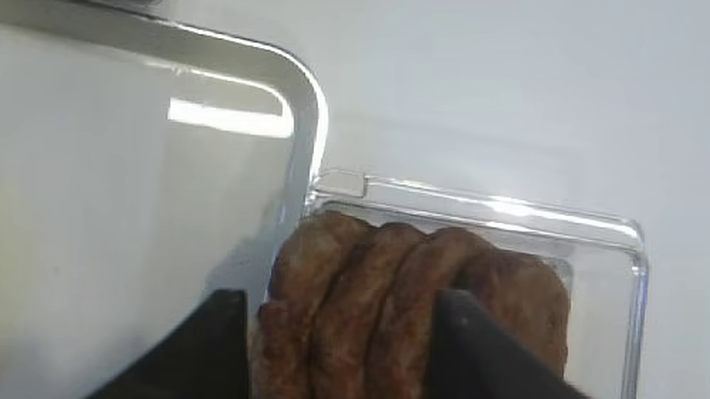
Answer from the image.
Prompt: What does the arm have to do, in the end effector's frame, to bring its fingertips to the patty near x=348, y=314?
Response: 0.1 inches to the right, 2.1 inches down and 3.8 inches forward

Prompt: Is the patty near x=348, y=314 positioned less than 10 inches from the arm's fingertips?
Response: yes

